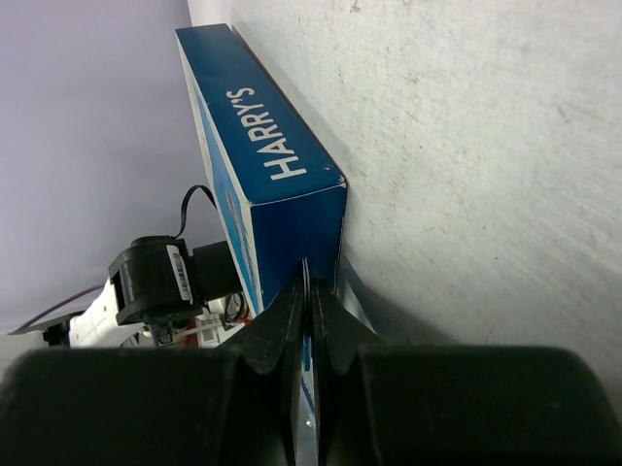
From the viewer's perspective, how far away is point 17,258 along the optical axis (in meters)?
0.633

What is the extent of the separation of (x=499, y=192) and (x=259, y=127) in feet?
0.357

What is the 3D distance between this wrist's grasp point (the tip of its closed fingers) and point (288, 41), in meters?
0.095

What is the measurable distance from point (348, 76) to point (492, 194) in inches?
2.39

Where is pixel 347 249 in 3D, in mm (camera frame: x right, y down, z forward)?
(15, 7, 147)

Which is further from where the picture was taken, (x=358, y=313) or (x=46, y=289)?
(x=46, y=289)

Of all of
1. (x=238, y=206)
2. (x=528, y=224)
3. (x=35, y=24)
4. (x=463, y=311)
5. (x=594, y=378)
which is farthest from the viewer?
(x=35, y=24)

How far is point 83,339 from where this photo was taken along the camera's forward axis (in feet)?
1.618

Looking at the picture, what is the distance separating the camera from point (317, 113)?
14.1 centimetres

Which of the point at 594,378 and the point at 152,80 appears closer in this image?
the point at 594,378

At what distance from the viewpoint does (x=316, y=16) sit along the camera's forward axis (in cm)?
12.1

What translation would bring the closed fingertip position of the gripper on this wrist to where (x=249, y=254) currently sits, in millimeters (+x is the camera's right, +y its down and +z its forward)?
(-21, -9, 4)

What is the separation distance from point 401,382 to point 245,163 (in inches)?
4.49

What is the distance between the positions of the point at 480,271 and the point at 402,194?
0.097ft

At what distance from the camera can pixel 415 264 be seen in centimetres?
10.0

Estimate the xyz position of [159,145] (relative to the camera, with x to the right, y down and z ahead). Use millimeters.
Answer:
(-241, -140, 615)

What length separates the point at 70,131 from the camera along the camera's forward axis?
55.8 centimetres

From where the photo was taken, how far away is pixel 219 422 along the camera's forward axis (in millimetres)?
34

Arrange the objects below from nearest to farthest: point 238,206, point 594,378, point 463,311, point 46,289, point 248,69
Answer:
point 594,378 → point 463,311 → point 238,206 → point 248,69 → point 46,289

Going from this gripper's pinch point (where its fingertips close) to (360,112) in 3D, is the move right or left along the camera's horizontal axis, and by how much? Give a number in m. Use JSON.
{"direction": "right", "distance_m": 0.017}

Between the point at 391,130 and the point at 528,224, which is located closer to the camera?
the point at 528,224

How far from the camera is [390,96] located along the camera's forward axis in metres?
0.092

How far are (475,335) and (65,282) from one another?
2.536 feet

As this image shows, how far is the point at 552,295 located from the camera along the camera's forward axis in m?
0.061

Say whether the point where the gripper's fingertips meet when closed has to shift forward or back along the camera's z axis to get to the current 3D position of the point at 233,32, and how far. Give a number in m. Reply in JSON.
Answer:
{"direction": "forward", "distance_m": 0.101}

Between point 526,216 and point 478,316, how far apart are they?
0.028 metres

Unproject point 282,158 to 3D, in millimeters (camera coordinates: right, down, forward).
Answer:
(-10, -26, 137)
